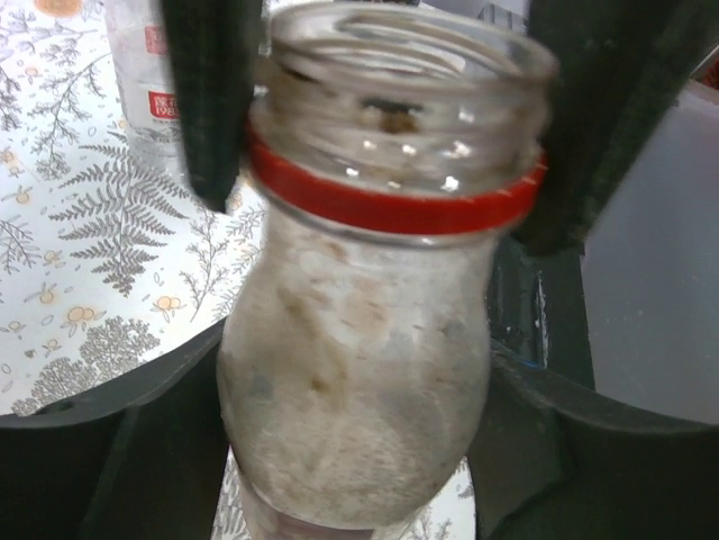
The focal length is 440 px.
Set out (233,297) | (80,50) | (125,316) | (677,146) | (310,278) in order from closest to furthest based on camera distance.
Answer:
(310,278) → (125,316) → (233,297) → (80,50) → (677,146)

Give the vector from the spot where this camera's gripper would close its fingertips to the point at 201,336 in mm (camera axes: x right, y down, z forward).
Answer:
(-41, 0, -26)

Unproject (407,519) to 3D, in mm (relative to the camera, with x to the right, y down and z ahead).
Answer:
(12, 53, 95)

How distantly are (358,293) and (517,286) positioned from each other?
0.41m

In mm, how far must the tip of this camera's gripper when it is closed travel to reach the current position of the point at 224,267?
239

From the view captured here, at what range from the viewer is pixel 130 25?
0.24m

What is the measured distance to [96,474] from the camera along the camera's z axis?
0.207 feet

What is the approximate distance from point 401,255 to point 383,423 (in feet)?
0.10

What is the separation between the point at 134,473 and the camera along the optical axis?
74 millimetres

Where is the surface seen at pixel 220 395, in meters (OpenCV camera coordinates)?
(-0.029, 0.027, 0.097)

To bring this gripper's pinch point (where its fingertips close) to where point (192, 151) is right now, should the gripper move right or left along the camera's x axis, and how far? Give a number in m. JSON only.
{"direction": "left", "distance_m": 0.017}

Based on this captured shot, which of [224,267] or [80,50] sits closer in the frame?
[224,267]

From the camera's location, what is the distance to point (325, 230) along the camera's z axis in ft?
0.21

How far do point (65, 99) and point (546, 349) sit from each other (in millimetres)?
499

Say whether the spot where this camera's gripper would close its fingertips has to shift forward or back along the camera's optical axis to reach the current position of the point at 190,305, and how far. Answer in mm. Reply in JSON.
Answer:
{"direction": "forward", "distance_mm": 193}

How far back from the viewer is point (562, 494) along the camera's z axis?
7.0 centimetres

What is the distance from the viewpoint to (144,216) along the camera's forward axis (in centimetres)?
36.3

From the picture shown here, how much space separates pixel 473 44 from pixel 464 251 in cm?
2.9

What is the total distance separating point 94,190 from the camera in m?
0.36

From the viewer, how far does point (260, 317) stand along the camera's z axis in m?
0.08

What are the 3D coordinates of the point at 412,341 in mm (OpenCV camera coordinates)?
(10, 11, 73)

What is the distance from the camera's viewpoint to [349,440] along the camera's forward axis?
77mm

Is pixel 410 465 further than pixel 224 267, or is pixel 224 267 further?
pixel 224 267

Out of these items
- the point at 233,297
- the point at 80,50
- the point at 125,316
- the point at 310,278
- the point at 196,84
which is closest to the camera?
the point at 196,84

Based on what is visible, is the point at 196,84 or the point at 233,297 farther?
the point at 233,297

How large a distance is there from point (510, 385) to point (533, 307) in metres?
0.38

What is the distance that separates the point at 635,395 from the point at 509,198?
1.537 ft
